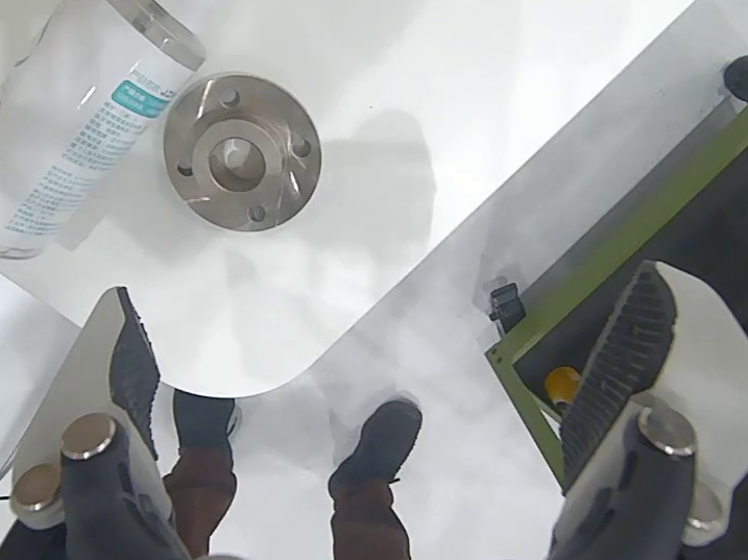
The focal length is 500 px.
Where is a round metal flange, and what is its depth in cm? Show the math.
Pixel: (242, 142)
Edges: (164, 152), (320, 152)
Size in the image = 320 - 164 = 156 px
True size ≈ 5.6 cm
Distance from the camera = focal length * true size / size in the image = 500 * 5.6 / 156 = 17.9 cm
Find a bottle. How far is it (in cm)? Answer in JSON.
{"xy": [117, 50], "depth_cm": 13.8}
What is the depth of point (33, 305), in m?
0.502
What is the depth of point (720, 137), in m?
0.718
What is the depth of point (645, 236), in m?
0.744
